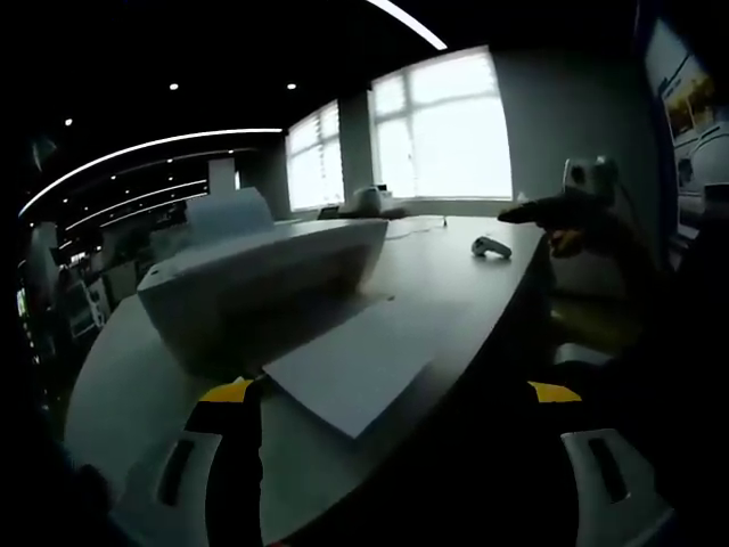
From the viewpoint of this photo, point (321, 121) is 3528 mm away.
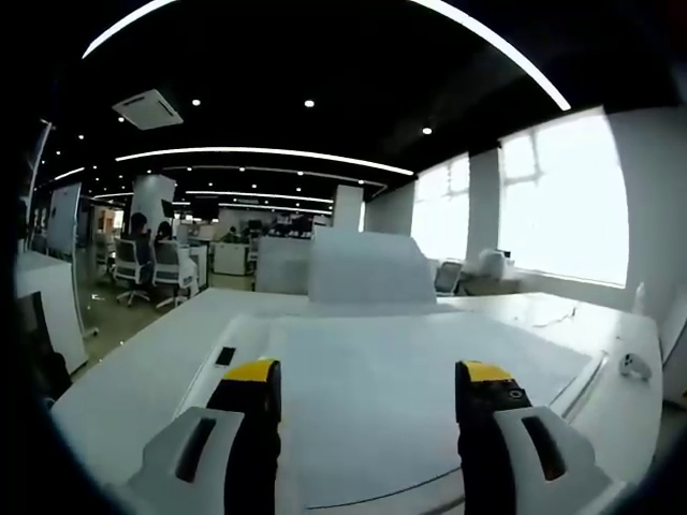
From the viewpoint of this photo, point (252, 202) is 4959 mm away.
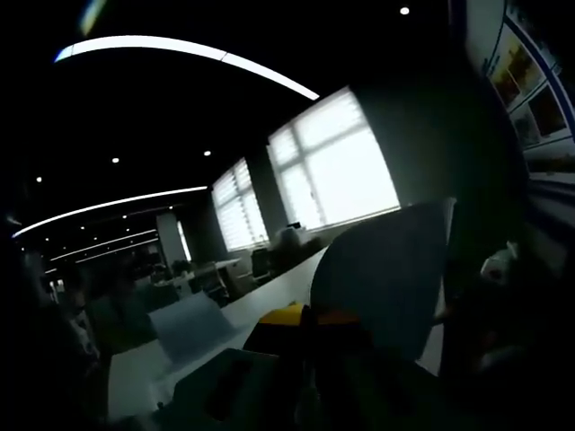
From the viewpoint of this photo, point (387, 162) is 2136 mm away.
